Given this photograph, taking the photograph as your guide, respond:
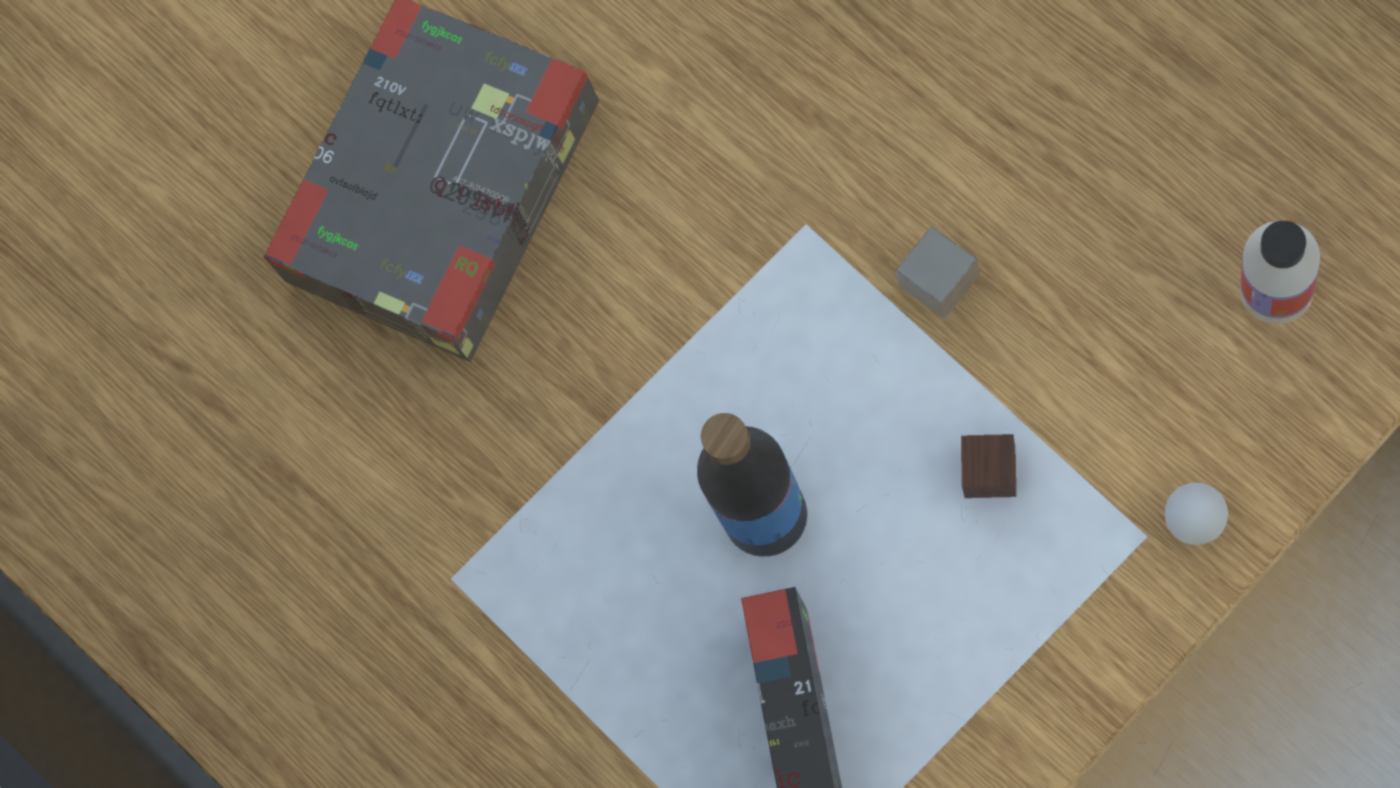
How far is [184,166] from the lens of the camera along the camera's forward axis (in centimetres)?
237.0

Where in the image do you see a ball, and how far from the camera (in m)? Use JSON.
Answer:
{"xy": [1196, 513], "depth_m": 2.160}

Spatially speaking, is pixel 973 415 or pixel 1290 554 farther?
pixel 1290 554

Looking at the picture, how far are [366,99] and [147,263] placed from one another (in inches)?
8.37

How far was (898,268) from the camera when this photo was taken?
7.328ft

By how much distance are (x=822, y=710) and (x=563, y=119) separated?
46.6cm

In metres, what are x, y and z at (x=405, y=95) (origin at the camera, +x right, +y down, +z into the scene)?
(-0.212, -0.215, 2.292)

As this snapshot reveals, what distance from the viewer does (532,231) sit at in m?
2.314

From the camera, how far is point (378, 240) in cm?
226.6

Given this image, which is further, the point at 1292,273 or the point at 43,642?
the point at 43,642

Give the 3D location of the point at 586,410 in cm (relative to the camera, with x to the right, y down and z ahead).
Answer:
(-8.1, 1.2, 228.0)

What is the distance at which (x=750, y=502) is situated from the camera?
6.864 ft

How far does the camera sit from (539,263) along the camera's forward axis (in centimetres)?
231.4

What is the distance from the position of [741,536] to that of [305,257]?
377mm

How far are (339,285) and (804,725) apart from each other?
1.524ft

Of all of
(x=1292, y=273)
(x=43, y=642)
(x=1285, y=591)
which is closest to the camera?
(x=1292, y=273)

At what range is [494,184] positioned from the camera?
7.432ft

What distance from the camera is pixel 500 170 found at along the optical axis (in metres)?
2.267
